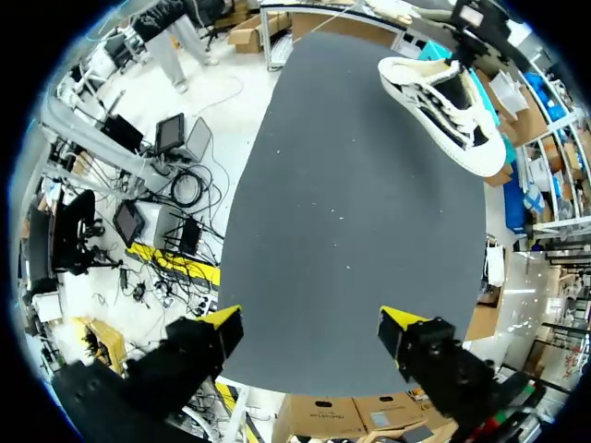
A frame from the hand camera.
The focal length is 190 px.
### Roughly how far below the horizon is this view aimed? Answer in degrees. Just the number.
82

